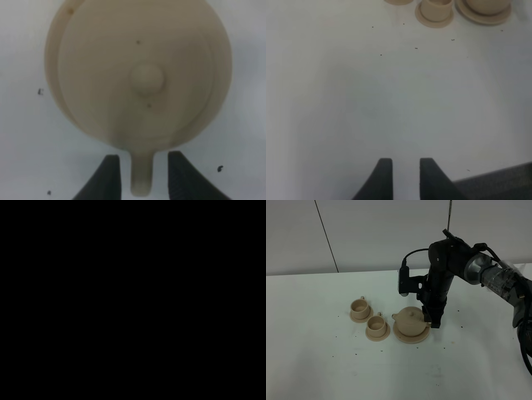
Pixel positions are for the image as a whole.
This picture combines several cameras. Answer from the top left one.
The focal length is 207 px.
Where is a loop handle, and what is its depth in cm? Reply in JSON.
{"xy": [142, 177], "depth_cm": 15.2}
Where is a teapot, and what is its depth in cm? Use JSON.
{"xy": [137, 70], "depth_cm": 13.0}
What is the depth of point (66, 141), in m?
0.147
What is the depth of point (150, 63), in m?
0.130
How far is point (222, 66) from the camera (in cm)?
13.8
